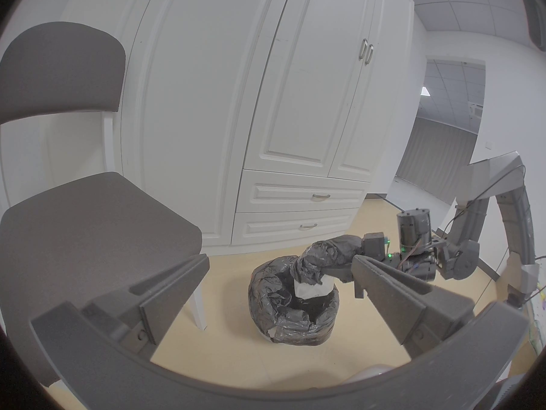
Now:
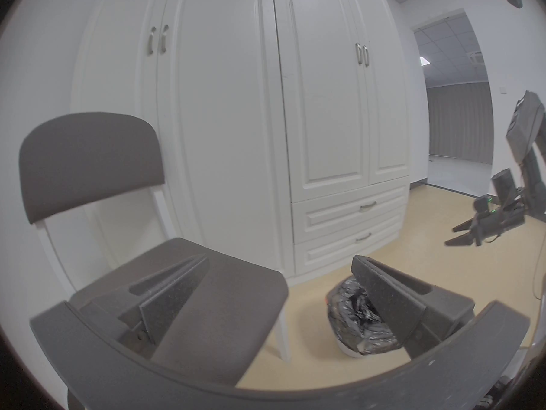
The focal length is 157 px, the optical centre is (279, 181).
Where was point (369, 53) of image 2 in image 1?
[374, 54]
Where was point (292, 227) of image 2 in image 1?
[237, 194]
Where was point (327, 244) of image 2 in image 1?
[269, 222]
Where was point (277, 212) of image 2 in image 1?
[225, 173]
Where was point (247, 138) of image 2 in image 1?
[215, 86]
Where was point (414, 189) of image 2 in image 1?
[370, 199]
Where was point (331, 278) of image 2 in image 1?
[266, 257]
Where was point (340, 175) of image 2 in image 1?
[301, 157]
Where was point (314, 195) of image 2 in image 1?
[268, 168]
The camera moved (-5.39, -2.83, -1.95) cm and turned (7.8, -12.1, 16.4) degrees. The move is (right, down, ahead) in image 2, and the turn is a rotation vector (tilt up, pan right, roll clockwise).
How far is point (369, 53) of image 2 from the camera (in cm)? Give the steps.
In image 1: (374, 54)
Lens distortion: too large to triangulate
Depth by eye ≈ 54.5 cm
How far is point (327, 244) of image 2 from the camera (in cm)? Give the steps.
In image 1: (269, 222)
Lens distortion: small
Without the rotation = (269, 222) rotated by (-7.8, 12.1, -16.4) degrees = (318, 243)
Shift in x = 318 - 327 = -9 px, too small to triangulate
Depth by eye ≈ 67.1 cm
